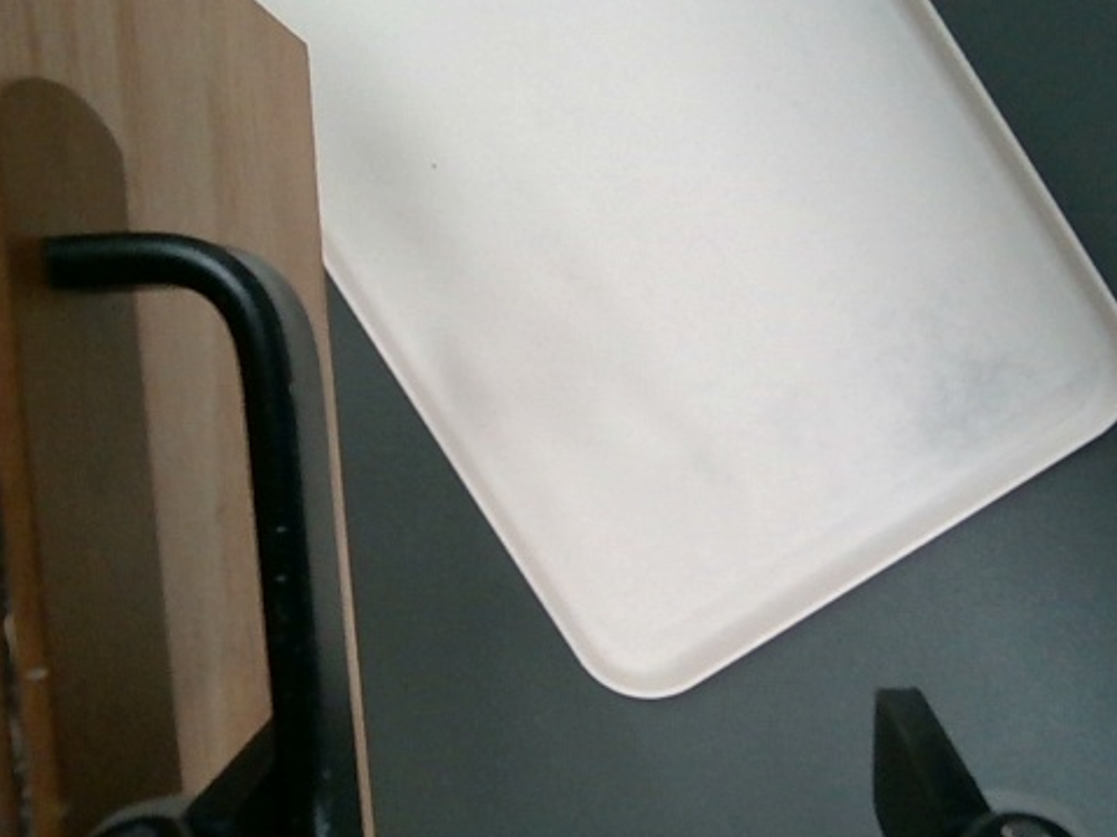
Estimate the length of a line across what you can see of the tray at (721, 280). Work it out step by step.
Physical size ≈ 27.0 cm
Edges: (375, 344), (926, 1)
Apparent size = √((926 - 375)² + (344 - 1)²) = 649 px
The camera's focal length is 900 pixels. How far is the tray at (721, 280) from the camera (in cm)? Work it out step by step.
Depth = focal length × physical size / apparent size = 900 × 27.0 / 649 = 37.4 cm
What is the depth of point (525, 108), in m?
0.377
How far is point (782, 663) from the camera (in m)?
0.389
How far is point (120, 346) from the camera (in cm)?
13.9
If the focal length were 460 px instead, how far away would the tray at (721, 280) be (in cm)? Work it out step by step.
Depth = focal length × physical size / apparent size = 460 × 27.0 / 649 = 19.1 cm
